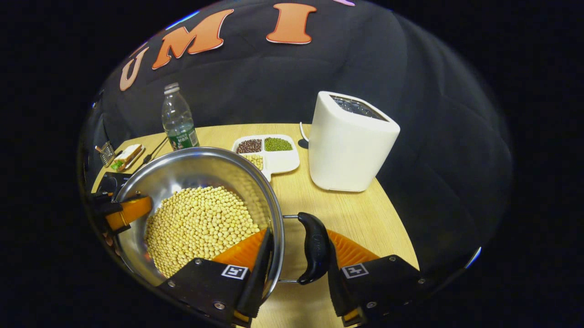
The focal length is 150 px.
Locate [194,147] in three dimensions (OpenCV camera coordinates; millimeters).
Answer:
(-158, -36, 193)

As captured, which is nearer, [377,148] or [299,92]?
[377,148]

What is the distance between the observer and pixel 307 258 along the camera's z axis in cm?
10.1

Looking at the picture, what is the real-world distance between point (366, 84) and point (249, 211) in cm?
66.5

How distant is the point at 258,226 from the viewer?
0.175m

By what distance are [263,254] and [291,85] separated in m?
0.573

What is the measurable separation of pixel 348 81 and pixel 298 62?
0.724 ft

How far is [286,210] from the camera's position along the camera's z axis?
213 millimetres

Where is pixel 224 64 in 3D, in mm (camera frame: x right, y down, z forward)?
(-250, -425, 360)

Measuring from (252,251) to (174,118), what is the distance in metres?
0.260

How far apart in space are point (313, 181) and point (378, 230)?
0.148 meters

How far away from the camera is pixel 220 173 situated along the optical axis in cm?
21.1

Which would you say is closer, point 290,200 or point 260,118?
point 290,200

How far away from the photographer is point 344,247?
0.323ft

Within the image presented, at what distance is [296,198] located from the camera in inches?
9.22

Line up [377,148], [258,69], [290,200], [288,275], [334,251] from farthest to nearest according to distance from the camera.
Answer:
1. [258,69]
2. [290,200]
3. [377,148]
4. [288,275]
5. [334,251]

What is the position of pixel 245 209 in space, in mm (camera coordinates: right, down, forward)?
(-69, 70, 197)

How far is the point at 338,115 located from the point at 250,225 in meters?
0.199

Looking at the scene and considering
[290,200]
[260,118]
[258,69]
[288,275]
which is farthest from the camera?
[260,118]

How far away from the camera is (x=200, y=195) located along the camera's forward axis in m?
0.206

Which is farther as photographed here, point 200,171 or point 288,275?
point 200,171

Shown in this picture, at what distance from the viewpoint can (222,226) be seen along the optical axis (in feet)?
0.559

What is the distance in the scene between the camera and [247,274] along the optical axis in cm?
6.0
